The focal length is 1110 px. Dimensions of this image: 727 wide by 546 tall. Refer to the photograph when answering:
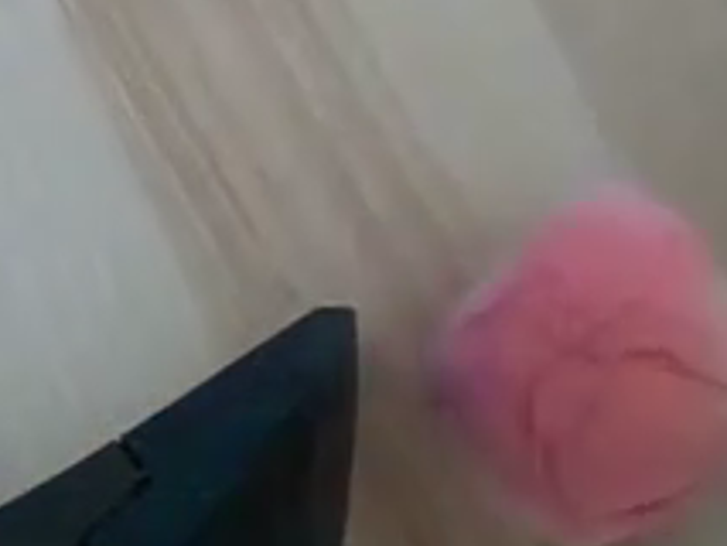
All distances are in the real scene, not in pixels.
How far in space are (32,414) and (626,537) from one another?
0.06 metres

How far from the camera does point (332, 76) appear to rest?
0.12m

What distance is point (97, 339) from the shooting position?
117 millimetres

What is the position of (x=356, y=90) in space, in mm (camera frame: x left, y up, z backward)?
(1, 20, -120)

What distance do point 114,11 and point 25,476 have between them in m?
0.05

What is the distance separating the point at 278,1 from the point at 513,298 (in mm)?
42

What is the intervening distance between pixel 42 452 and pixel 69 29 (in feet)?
0.15

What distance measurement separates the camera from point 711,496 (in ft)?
0.38

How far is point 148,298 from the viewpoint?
0.12 meters

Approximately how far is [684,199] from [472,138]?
0.02 metres

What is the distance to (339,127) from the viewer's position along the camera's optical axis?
120mm

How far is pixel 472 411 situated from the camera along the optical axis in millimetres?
111

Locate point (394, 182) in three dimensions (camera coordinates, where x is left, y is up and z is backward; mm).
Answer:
(-4, 10, -119)

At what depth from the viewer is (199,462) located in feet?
0.25

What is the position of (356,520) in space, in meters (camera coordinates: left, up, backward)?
(0.000, -0.025, -0.114)

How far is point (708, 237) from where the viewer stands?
0.12 m

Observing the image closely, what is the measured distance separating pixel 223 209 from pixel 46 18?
0.03m

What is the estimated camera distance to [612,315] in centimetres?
10.8
